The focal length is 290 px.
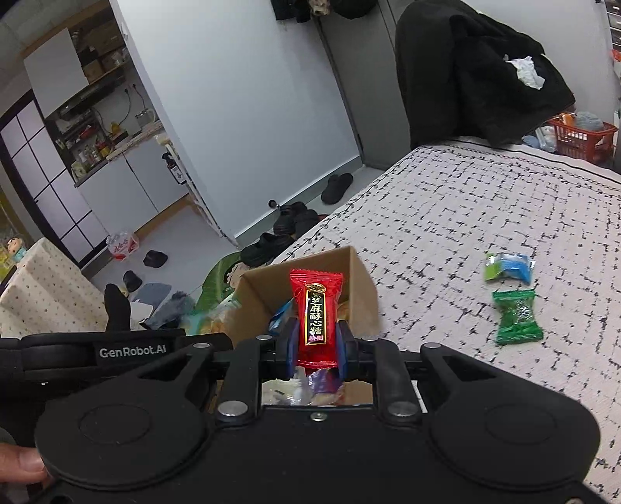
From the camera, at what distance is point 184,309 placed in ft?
4.11

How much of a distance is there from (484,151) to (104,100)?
3.06 meters

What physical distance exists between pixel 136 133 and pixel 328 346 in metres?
2.84

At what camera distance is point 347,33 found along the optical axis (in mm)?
1150

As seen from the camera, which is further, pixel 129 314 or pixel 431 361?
pixel 129 314

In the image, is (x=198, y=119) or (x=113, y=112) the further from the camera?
(x=113, y=112)

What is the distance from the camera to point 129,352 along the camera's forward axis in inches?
4.04

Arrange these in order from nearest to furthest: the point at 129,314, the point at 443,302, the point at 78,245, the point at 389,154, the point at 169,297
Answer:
the point at 443,302
the point at 129,314
the point at 169,297
the point at 389,154
the point at 78,245

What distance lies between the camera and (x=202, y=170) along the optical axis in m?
1.25

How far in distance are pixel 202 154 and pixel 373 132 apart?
93.9cm

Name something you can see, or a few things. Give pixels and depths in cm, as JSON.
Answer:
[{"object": "red candy", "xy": [316, 310], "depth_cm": 14.7}]

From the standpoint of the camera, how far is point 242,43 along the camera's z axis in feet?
3.56

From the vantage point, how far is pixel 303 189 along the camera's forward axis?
1.60 metres

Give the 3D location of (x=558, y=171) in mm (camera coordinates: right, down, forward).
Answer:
(463, -163, 397)

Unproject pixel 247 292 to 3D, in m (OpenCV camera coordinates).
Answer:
(-0.093, 0.048, 0.368)

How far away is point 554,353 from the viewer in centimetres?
21.2

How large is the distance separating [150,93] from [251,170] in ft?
2.21

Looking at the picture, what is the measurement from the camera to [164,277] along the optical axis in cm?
157.5
